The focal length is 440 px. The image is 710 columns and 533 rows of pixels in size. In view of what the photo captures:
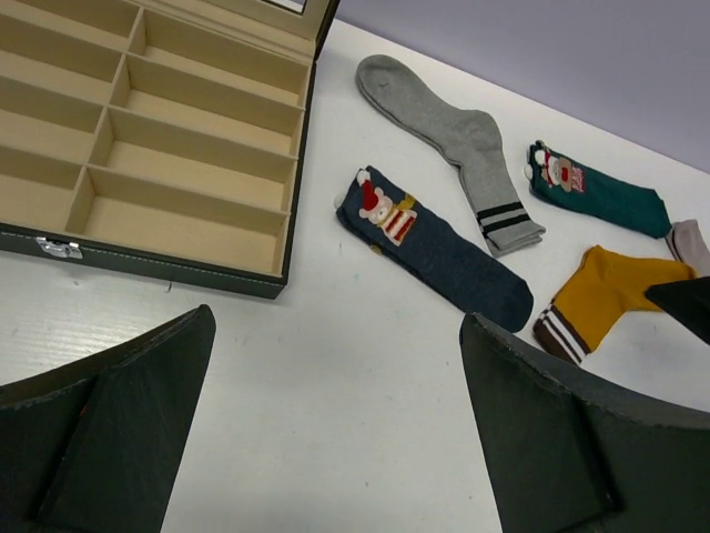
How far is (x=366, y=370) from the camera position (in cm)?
41.4

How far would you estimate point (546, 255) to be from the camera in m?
0.55

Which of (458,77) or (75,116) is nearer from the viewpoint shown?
(75,116)

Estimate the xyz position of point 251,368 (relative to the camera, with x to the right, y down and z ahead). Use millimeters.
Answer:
(-88, 85, 375)

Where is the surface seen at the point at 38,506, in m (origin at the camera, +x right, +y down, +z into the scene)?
(-0.053, 0.040, 0.072)

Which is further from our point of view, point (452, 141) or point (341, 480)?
point (452, 141)

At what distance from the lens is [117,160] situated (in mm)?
385

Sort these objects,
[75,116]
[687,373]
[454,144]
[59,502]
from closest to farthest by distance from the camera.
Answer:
[59,502] → [75,116] → [454,144] → [687,373]

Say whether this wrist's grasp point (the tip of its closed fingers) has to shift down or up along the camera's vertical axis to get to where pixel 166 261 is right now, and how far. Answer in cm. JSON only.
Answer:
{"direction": "up", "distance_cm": 2.4}

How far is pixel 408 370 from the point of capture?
43.0 cm

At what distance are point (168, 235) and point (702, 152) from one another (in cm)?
86.5

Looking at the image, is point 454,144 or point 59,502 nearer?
point 59,502

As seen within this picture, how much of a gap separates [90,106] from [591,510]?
1.382ft

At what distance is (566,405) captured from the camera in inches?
3.02

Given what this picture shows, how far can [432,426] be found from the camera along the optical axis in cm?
42.0

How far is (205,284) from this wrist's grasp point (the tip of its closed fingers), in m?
0.26

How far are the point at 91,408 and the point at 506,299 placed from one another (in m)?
0.47

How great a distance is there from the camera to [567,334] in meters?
0.51

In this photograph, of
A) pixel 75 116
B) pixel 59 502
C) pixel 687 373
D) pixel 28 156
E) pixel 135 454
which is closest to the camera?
pixel 59 502

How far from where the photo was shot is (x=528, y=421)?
0.09 metres

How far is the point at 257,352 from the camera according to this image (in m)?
0.38

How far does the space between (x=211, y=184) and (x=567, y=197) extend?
46.6cm

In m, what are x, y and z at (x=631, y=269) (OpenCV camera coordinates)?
(0.388, 0.000, 0.600)

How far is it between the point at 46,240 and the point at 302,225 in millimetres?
214

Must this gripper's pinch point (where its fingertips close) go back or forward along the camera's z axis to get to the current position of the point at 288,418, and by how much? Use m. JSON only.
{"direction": "forward", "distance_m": 0.224}

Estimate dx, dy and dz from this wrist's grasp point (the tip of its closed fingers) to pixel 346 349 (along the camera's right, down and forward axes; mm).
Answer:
(0, 58, 264)
